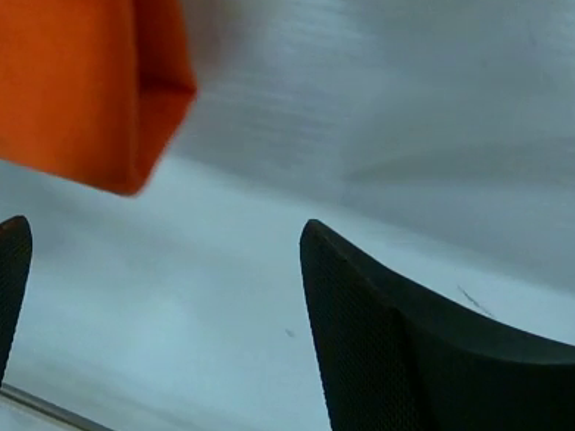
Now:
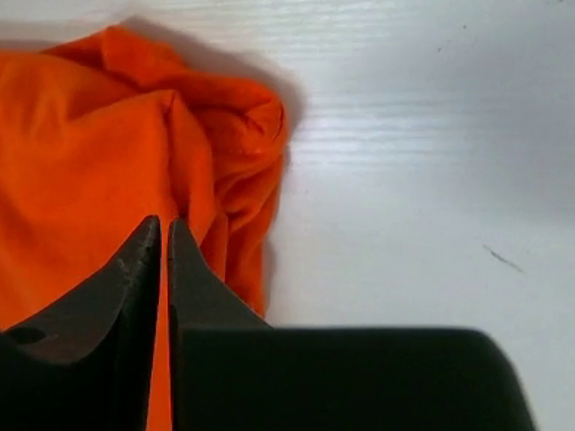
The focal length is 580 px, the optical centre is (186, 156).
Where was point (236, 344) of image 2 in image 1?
on the gripper
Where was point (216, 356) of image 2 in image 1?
on the gripper
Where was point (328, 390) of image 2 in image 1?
on the gripper
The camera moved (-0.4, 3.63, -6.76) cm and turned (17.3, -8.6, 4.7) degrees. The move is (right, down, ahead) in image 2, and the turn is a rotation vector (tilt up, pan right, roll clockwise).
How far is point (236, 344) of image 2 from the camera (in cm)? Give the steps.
Same point in image 1: it moves with the camera, so can't triangulate
Depth ~ 3.4 cm
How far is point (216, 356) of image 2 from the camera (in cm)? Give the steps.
Same point in image 1: it moves with the camera, so can't triangulate
Depth ~ 3.3 cm
